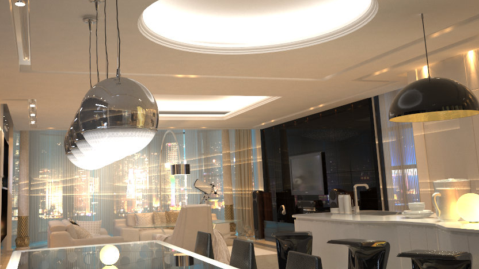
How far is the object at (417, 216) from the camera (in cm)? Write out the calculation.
Edge pixels: (402, 214), (430, 216)
Real size ≈ 24.8 cm
Size in the image = √((430 - 402)² + (216 - 214)²) = 28 px
Focal length ≈ 510 px
Depth = focal length · real size / size in the image = 510 · 24.8 / 28 = 451.7 cm
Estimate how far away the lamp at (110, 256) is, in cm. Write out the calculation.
Edge pixels: (109, 244), (109, 265)
Real size ≈ 13.7 cm
Size in the image = 265 - 244 = 21 px
Depth = focal length · real size / size in the image = 510 · 13.7 / 21 = 332.7 cm
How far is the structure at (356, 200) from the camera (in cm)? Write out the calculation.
Edge pixels: (357, 183), (358, 213)
Real size ≈ 30.6 cm
Size in the image = √((358 - 357)² + (213 - 183)²) = 30 px
Depth = focal length · real size / size in the image = 510 · 30.6 / 30 = 520.2 cm
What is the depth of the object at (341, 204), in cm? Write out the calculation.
Edge pixels: (341, 194), (341, 213)
Real size ≈ 21.1 cm
Size in the image = 213 - 194 = 19 px
Depth = focal length · real size / size in the image = 510 · 21.1 / 19 = 566.4 cm
